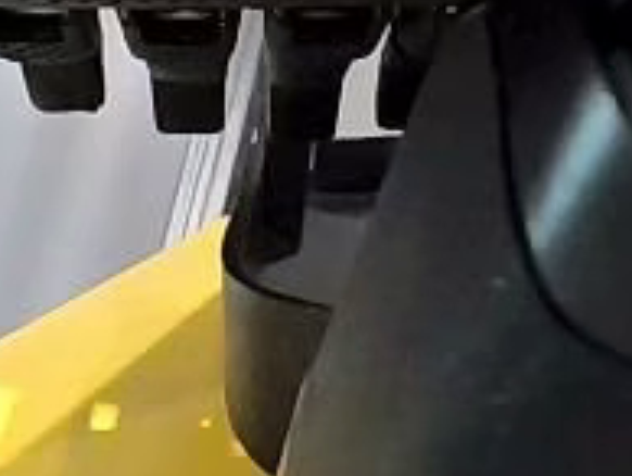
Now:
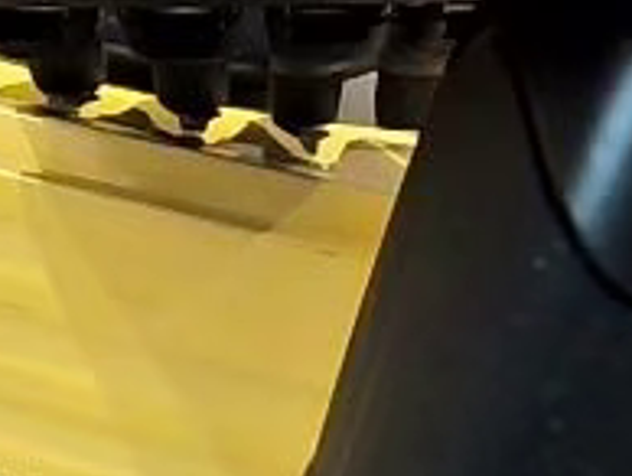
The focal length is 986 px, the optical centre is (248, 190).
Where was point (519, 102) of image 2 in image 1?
on the gripper
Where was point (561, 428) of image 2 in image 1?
on the gripper
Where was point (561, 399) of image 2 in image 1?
on the gripper
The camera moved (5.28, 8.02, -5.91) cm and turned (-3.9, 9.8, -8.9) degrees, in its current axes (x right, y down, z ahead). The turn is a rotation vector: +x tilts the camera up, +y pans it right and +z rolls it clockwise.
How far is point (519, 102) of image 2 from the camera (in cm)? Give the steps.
Same point in image 1: it moves with the camera, so can't triangulate
Depth ≈ 6.3 cm
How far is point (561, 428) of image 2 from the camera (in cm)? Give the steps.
Same point in image 1: it moves with the camera, so can't triangulate
Depth ≈ 6.3 cm
